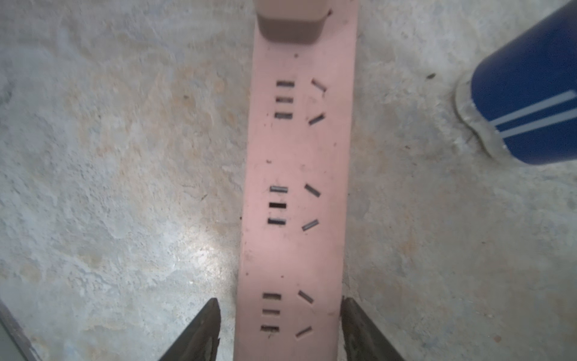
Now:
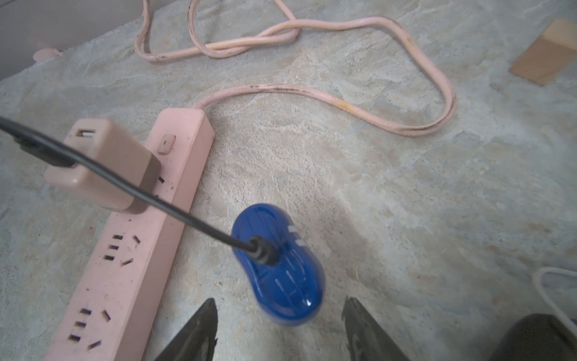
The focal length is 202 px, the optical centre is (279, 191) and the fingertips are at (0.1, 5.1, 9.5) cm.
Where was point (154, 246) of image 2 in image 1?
[352, 93]
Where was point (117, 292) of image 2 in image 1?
[319, 161]
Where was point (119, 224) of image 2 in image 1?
[280, 64]
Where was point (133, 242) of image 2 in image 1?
[316, 90]
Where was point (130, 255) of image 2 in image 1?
[318, 109]
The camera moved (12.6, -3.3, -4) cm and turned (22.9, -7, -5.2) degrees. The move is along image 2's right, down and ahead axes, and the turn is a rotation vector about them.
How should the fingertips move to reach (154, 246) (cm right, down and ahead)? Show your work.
Match in image 1: (352, 93)
Lens distortion: small
Corrected for the turn = (352, 93) rotated by (-22.9, 7, 5.2) degrees = (378, 185)
Shift in x = 378 − 154 = 224 px
Pixels from centre = 378 − 279 = 99 px
Depth = (focal length × move right − pixels from centre × move ahead) ÷ shift = (202 × 12.6 − 99 × (-4)) ÷ 224 = (2545.2 − (-396)) ÷ 224 = 2941.2 ÷ 224 = 13.1 cm
Right of the camera ≈ -8.0 cm
Down from the camera ≈ 3.3 cm
From the fingertips = (right, down, depth) − fingertips = (-8.0, 3.3, 13.1) − (0.1, 5.1, 9.5) = (-8.1, -1.8, 3.6) cm
Between the fingers? no
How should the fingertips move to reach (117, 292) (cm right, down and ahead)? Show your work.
Match in image 1: (319, 161)
Lens distortion: small
Corrected for the turn = (319, 161) rotated by (-22.9, 7, 5.2) degrees = (346, 249)
Shift in x = 346 − 117 = 229 px
Pixels from centre = 346 − 279 = 67 px
Depth = (focal length × move right − pixels from centre × move ahead) ÷ shift = (202 × 12.6 − 67 × (-4)) ÷ 229 = (2545.2 − (-268)) ÷ 229 = 2813.2 ÷ 229 = 12.3 cm
Right of the camera ≈ -9.8 cm
Down from the camera ≈ 5.7 cm
From the fingertips = (right, down, depth) − fingertips = (-9.8, 5.7, 12.3) − (0.1, 5.1, 9.5) = (-9.9, 0.6, 2.8) cm
Between the fingers? no
